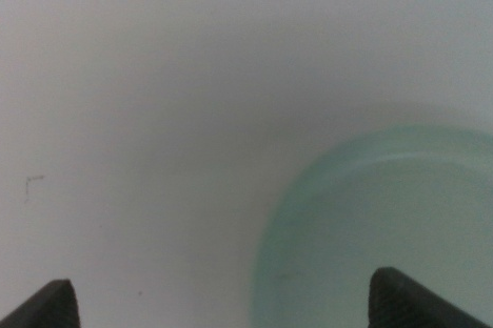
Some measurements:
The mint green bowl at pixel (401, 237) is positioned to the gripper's right.
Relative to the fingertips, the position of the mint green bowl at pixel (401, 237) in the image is higher.
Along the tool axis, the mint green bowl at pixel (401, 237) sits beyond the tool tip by 0.094 m.
